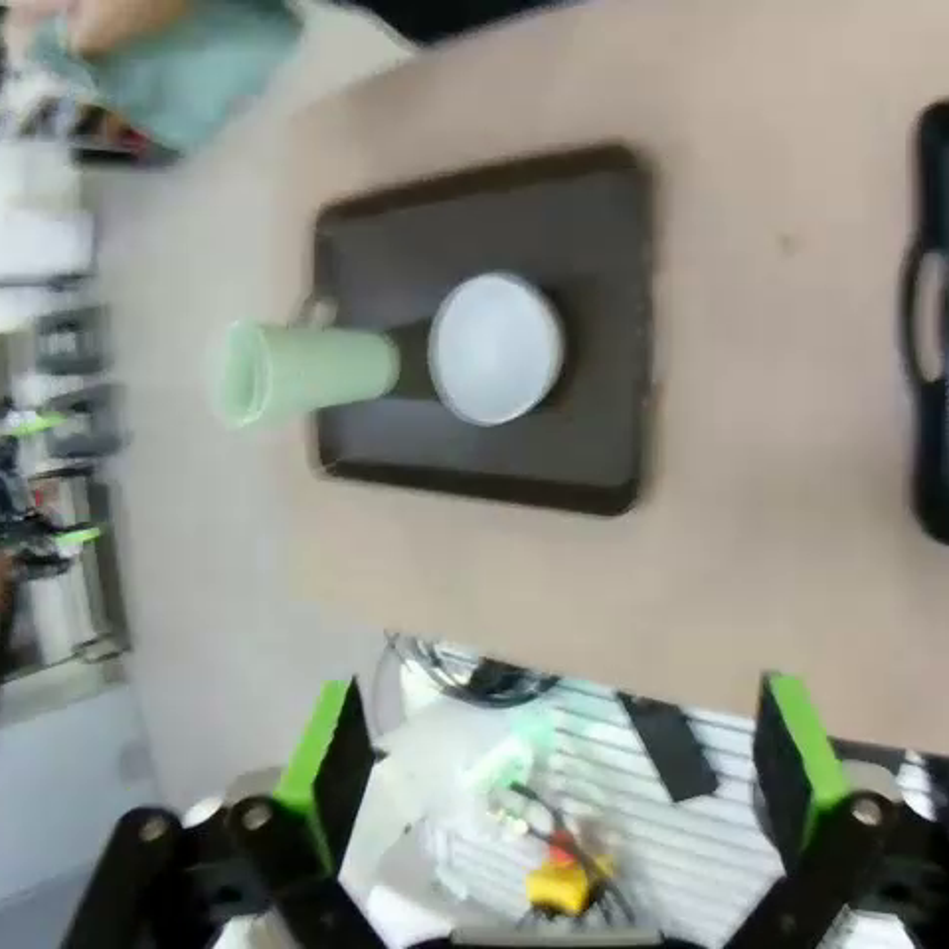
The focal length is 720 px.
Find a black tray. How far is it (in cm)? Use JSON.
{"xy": [556, 218], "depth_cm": 56.0}
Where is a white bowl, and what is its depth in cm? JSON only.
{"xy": [495, 345], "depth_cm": 59.1}
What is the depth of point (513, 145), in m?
0.576
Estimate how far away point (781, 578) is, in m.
0.503
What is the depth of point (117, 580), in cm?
339.7
